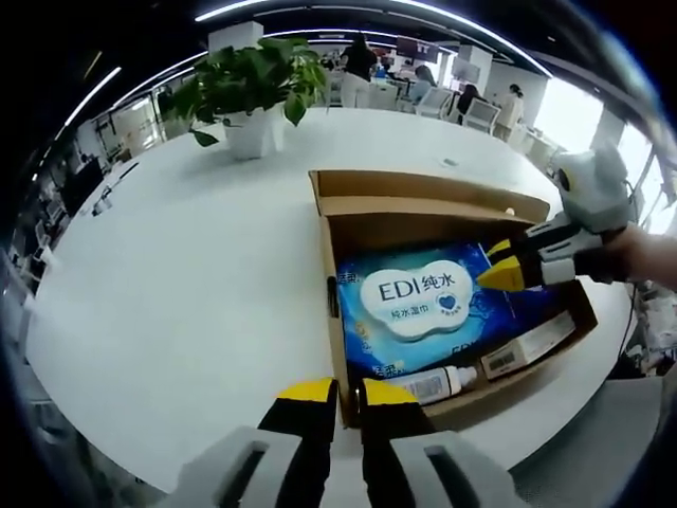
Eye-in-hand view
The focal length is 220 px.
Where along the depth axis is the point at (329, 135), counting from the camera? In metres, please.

0.527 m

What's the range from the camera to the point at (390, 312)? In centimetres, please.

18.6 cm

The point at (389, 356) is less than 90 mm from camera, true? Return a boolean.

false

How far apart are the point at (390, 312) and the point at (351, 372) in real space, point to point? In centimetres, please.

6.0 cm

